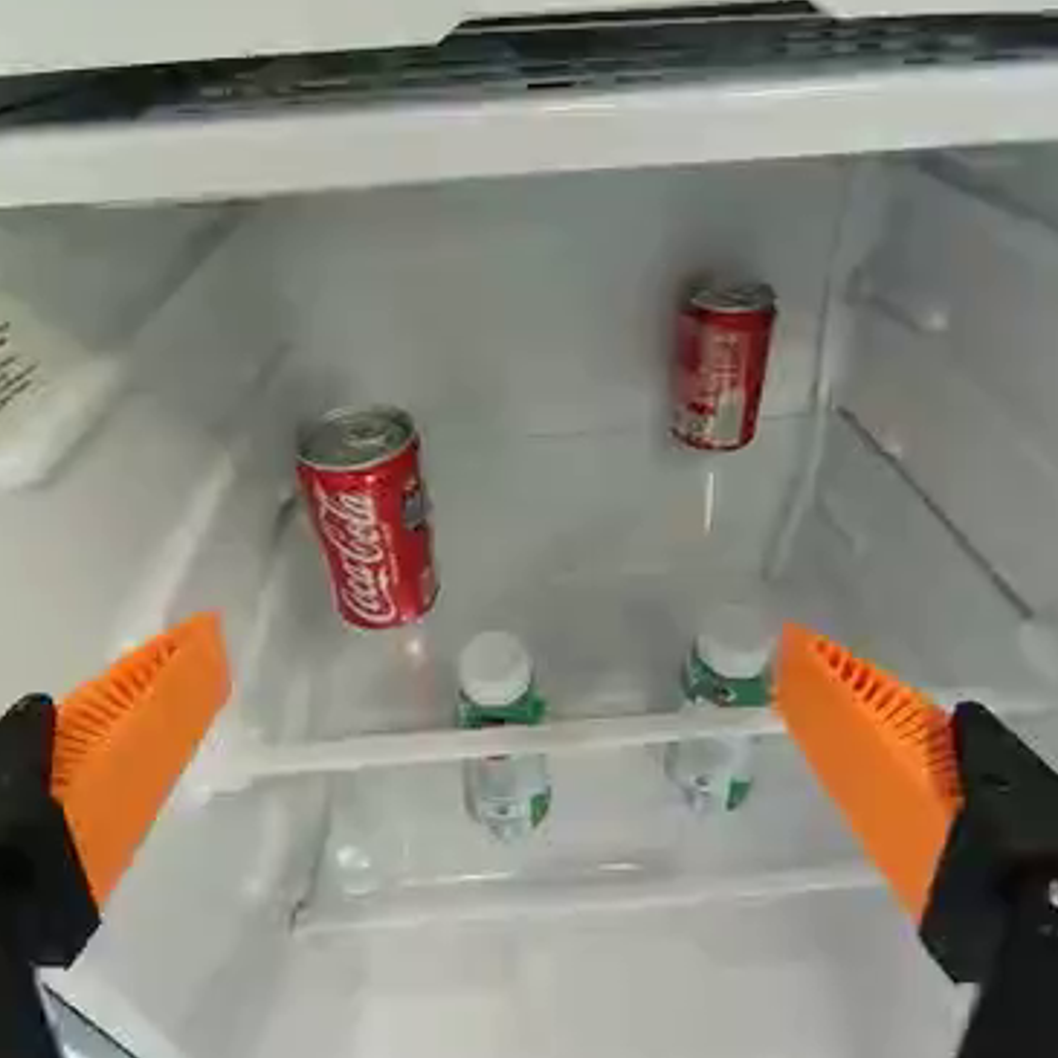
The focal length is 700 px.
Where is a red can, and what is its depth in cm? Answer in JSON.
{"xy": [372, 520], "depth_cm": 31.1}
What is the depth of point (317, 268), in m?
0.442
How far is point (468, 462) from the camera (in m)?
0.527
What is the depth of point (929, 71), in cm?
16.1
